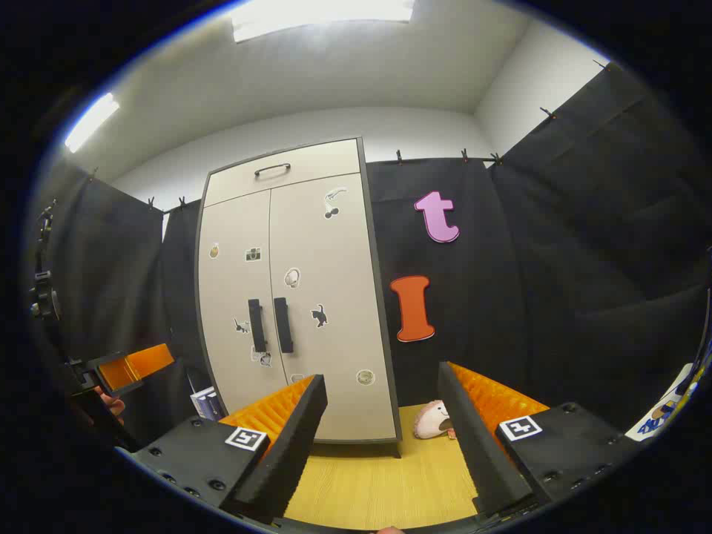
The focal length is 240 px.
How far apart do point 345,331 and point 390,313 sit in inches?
21.56

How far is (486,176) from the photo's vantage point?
3.631ft

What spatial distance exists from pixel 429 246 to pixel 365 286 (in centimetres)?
65.6

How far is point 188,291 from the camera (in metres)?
1.127

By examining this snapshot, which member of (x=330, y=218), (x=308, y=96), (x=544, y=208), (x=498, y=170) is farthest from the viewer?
(x=308, y=96)

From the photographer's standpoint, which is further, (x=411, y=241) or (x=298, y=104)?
(x=298, y=104)

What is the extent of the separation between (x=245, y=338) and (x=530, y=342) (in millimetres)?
1154

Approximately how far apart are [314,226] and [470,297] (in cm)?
83.2

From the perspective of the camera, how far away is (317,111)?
6.367 ft

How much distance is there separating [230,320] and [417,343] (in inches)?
31.77

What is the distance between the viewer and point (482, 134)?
1838 mm

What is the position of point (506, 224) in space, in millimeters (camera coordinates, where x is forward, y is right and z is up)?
(1021, 765, 255)

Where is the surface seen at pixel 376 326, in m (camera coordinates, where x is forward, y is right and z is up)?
(0.535, 0.046, -0.157)

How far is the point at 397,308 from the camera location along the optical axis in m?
1.056

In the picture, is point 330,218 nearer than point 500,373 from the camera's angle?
Yes

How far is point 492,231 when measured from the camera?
3.447 feet

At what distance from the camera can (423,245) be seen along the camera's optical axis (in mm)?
1101

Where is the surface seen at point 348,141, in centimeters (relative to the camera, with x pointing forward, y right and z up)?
(65.8, -3.0, 45.2)

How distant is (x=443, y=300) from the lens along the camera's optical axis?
1.044 m

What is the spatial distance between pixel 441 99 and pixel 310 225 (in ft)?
8.339

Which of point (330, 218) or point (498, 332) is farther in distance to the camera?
point (498, 332)

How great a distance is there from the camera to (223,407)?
1.801 ft

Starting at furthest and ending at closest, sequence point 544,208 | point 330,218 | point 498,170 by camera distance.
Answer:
point 498,170
point 544,208
point 330,218
